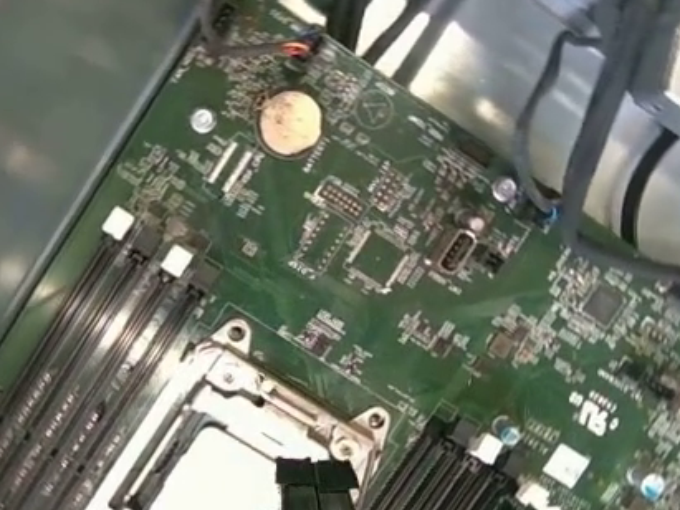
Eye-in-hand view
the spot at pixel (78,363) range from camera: 21 cm
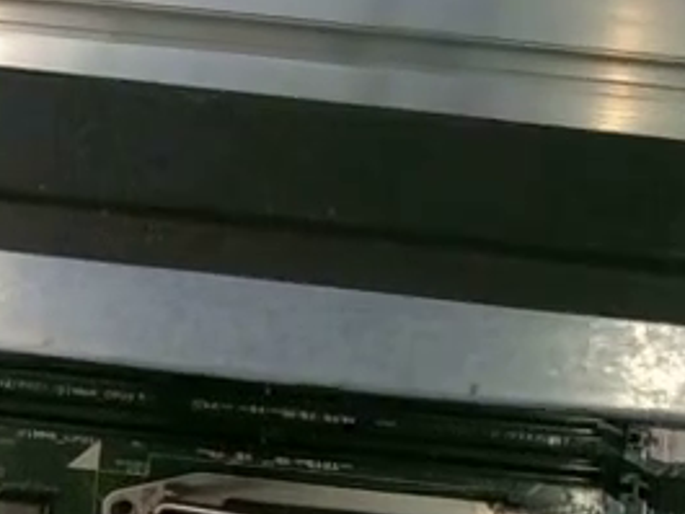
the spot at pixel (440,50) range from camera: 25 cm
